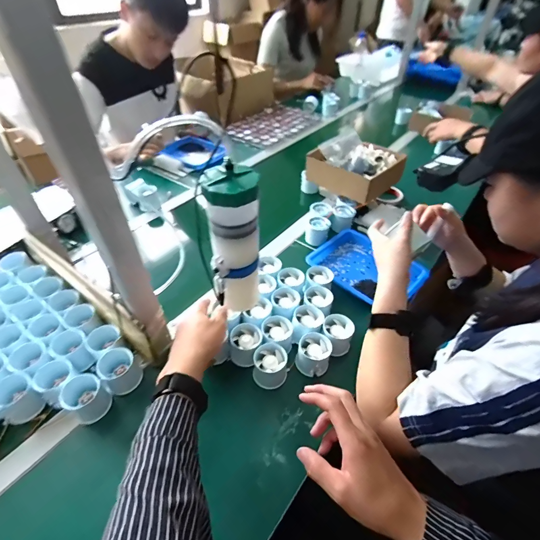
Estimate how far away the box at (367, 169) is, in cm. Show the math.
Endpoints: (310, 150), (389, 188)
Actual size ≈ 22.8 cm
Size in the image = sqrt((389 - 310)^2 + (188 - 150)^2) = 88 px
Focal length ≈ 320 px
Depth = focal length * actual size / size in the image = 320 * 22.8 / 88 = 82.9 cm
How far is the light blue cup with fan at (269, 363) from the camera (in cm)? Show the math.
Endpoints: (269, 342), (269, 390)
Actual size ≈ 7.7 cm
Size in the image = 390 - 342 = 48 px
Depth = focal length * actual size / size in the image = 320 * 7.7 / 48 = 51.3 cm
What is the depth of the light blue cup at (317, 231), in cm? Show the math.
Endpoints: (317, 216), (317, 247)
Actual size ≈ 7.2 cm
Size in the image = 247 - 216 = 31 px
Depth = focal length * actual size / size in the image = 320 * 7.2 / 31 = 74.3 cm
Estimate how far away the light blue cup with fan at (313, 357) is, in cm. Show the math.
Endpoints: (313, 332), (313, 377)
Actual size ≈ 7.5 cm
Size in the image = 377 - 332 = 45 px
Depth = focal length * actual size / size in the image = 320 * 7.5 / 45 = 53.3 cm
